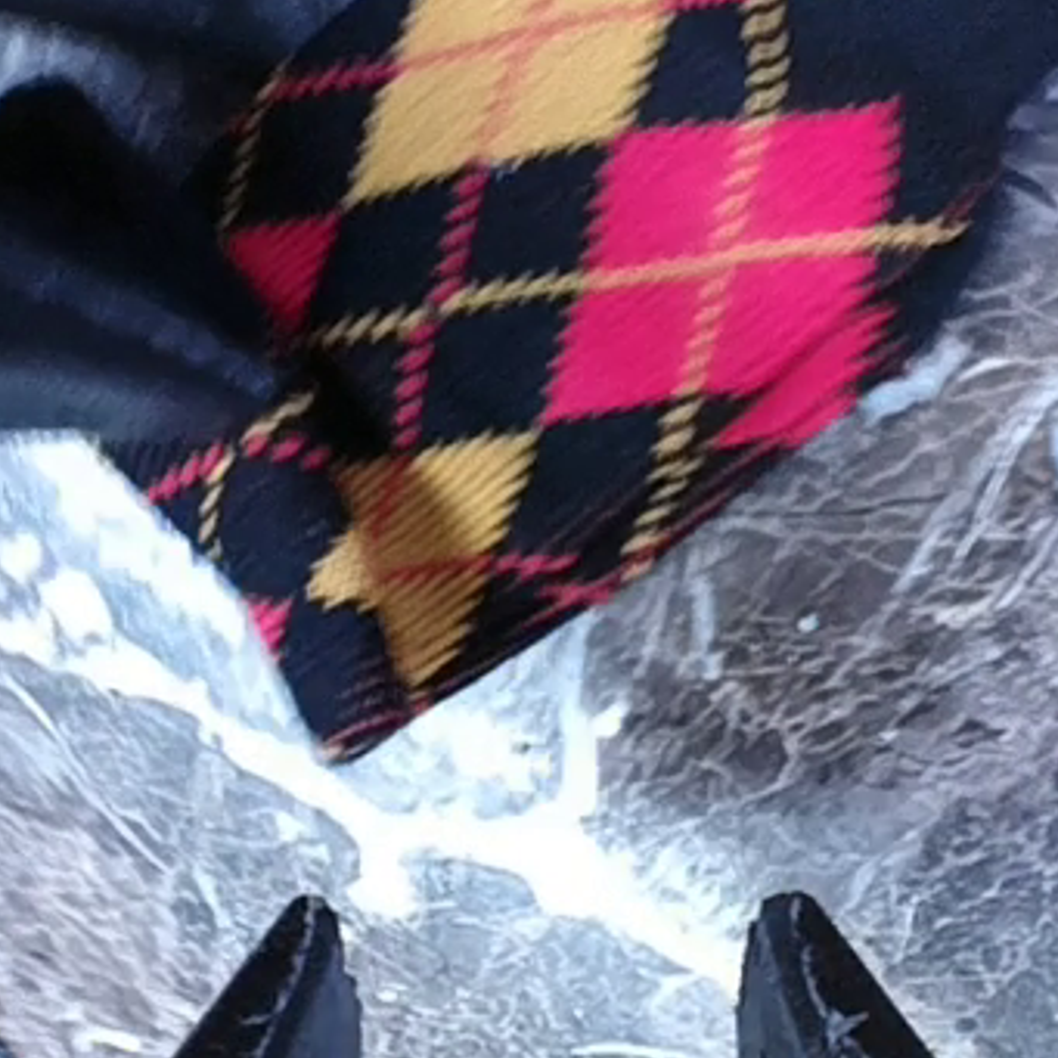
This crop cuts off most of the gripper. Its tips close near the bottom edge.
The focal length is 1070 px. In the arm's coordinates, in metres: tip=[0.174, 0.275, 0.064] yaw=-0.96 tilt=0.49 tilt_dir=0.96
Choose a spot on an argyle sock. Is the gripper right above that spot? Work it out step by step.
Argyle sock: pixel (603, 203)
Where the gripper would land: (615, 846)
Offset right in the image ≈ 0.002 m
Offset up in the image ≈ 0.087 m
Image right, in the arm's axes = (cos(yaw), sin(yaw)) = (cos(-0.96), sin(-0.96)) = (0.574, -0.819)
Image up, in the arm's axes = (-sin(yaw), cos(yaw)) = (0.819, 0.574)
Move = offset right * image right + offset up * image up = 0.002 * (0.574, -0.819) + 0.087 * (0.819, 0.574) = (0.072, 0.048) m
Target = tip + move = (0.174, 0.275) + (0.072, 0.048) = (0.246, 0.323) m
Length of the move = sqrt(0.072^2 + 0.048^2) = 0.087 m
Lined up (within 0.02 m)? 0.087 >= 0.02, so no
